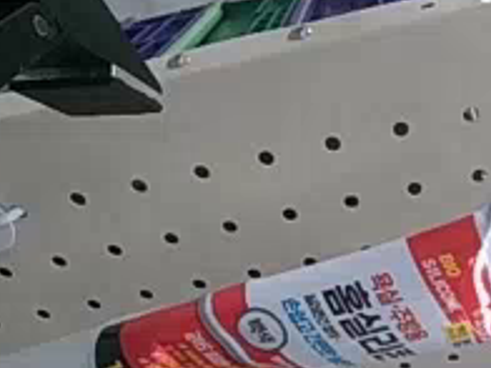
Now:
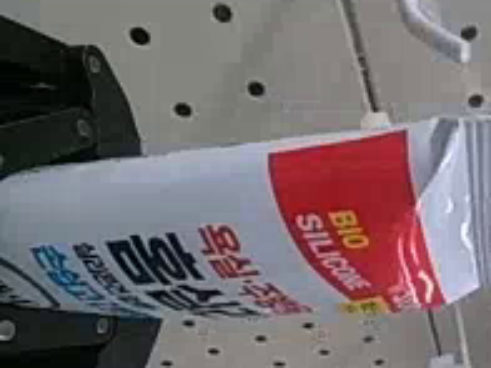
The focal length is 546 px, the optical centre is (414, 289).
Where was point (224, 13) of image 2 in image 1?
[480, 176]
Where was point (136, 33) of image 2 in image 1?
[412, 187]
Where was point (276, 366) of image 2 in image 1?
out of view
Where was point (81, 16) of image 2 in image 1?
[379, 174]
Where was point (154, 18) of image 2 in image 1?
[428, 177]
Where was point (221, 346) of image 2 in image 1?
out of view
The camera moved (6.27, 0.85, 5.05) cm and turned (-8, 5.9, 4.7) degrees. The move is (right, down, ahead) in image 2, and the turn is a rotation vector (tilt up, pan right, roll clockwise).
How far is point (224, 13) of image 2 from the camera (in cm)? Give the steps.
Match in image 1: (480, 176)
Lens distortion: small
Without the rotation = (480, 176) rotated by (8, -5.9, -4.7) degrees = (412, 92)
Shift in x = 412 - 224 = 188 px
Pixels from centre = 412 - 414 = -2 px
Depth = (focal length · move right - pixels from centre · move ahead) / shift = (546 · 6.27 - (-2) · 5.05) / 188 = (3423.42 - (-10.1)) / 188 = 3433.52 / 188 = 18.3 cm
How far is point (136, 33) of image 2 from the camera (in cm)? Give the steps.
Match in image 1: (412, 187)
Lens distortion: small
Without the rotation = (412, 187) rotated by (8, -5.9, -4.7) degrees = (342, 107)
Shift in x = 342 - 136 = 206 px
Pixels from centre = 342 - 414 = -72 px
Depth = (focal length · move right - pixels from centre · move ahead) / shift = (546 · 6.27 - (-72) · 5.05) / 206 = (3423.42 - (-363.6)) / 206 = 3787.02 / 206 = 18.4 cm
